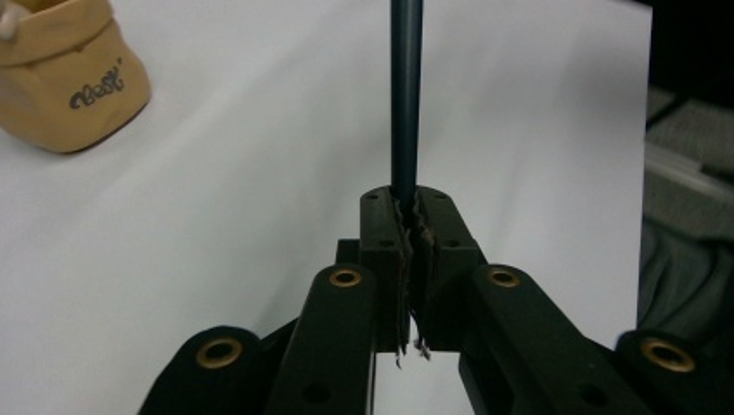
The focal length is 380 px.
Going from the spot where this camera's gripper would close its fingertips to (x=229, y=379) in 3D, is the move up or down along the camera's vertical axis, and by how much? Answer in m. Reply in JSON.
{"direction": "down", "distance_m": 0.017}

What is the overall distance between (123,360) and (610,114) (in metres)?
0.353

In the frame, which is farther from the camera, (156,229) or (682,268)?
(682,268)

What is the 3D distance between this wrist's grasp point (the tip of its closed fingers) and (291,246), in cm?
10.7

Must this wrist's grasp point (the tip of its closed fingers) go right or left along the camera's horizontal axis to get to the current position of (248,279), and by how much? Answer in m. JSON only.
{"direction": "left", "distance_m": 0.071}

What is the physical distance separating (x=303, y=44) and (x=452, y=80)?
12.5cm

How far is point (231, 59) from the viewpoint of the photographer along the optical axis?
0.290 meters

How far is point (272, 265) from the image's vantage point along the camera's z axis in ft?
0.655

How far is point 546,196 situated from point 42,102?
0.294m

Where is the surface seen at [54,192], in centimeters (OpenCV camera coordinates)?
(-17.9, -0.9, 21.3)

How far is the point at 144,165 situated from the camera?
22.8cm

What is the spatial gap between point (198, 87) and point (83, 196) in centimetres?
10.6

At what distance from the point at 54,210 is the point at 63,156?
40 mm

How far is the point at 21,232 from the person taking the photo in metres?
0.198

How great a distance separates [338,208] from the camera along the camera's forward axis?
22.3 cm

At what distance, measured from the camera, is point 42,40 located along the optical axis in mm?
181

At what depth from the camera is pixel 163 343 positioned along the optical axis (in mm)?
174

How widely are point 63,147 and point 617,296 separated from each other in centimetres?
32.8

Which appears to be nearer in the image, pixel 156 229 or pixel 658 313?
pixel 156 229

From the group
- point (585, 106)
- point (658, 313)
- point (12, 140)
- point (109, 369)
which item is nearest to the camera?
point (109, 369)

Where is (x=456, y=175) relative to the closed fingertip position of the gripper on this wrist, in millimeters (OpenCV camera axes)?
(48, -28, 130)

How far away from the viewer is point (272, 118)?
0.259 meters

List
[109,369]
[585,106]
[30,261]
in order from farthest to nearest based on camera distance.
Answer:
[585,106] → [30,261] → [109,369]

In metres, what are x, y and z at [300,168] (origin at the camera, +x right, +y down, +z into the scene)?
(-0.042, -0.025, 0.236)

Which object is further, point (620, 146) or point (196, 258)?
point (620, 146)

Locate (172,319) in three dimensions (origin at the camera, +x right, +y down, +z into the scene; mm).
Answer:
(-94, 54, 180)

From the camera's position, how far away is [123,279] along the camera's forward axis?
0.620 ft
